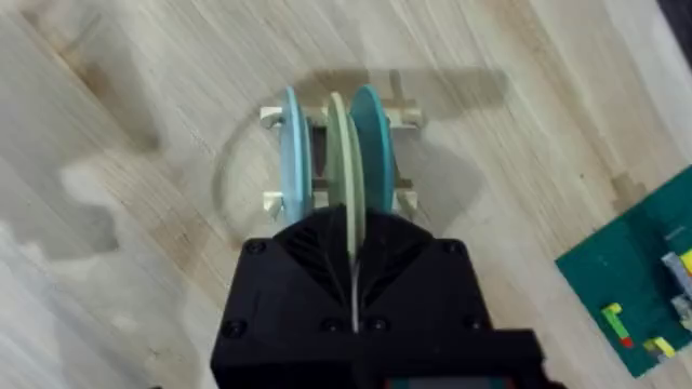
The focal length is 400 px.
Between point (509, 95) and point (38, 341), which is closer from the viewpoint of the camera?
point (509, 95)

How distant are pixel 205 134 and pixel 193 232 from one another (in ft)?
0.28

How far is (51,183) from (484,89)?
36.3 centimetres

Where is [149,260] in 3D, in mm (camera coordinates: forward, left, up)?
(341, 174, -62)

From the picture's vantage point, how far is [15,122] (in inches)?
12.17

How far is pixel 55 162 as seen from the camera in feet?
1.04

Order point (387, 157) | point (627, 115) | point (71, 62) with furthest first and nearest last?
point (627, 115) > point (71, 62) > point (387, 157)

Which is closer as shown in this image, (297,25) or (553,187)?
(297,25)

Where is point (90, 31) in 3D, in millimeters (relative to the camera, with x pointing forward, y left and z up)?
(298, 197, 119)

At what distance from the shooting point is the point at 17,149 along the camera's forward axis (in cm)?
31.4

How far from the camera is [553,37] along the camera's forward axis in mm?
321

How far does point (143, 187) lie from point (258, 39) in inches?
6.06

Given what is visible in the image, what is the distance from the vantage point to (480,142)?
336 millimetres

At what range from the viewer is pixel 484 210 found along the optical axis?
0.35 m

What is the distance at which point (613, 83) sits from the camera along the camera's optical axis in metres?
0.33

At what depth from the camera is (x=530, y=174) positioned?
34.6cm

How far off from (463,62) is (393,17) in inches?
2.64

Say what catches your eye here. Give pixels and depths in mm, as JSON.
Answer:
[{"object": "dish rack", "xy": [402, 108], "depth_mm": 323}]
